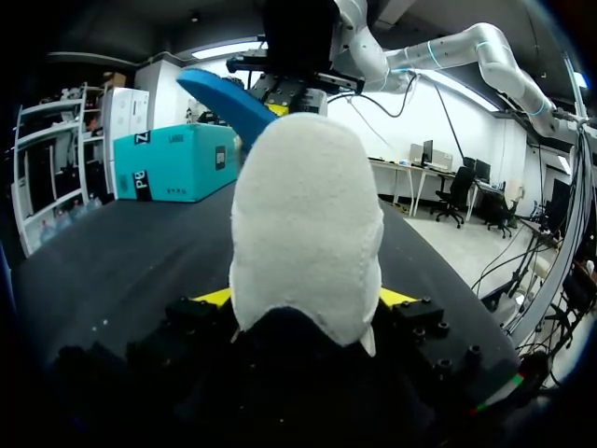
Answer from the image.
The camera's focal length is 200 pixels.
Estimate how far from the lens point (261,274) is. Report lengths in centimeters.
6.0 cm
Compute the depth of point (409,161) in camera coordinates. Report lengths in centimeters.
280.0 cm
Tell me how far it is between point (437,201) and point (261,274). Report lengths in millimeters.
3939 mm
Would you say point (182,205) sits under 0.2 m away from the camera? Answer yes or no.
no
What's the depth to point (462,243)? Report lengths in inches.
75.5 in
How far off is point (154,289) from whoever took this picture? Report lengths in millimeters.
131 mm
